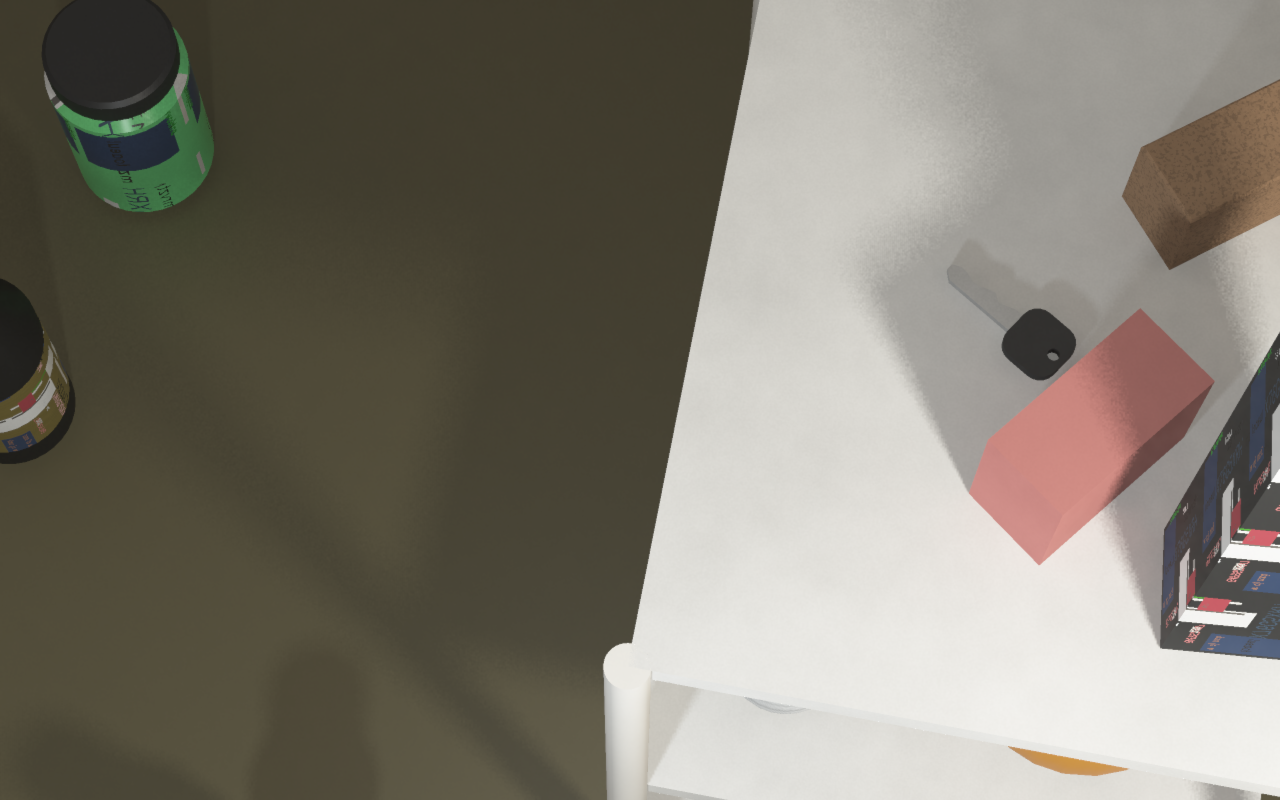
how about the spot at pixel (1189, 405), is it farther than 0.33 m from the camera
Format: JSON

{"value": true}

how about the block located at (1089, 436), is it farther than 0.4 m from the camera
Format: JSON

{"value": true}

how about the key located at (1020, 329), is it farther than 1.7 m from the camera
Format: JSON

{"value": false}

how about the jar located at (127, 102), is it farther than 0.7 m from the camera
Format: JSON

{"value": true}

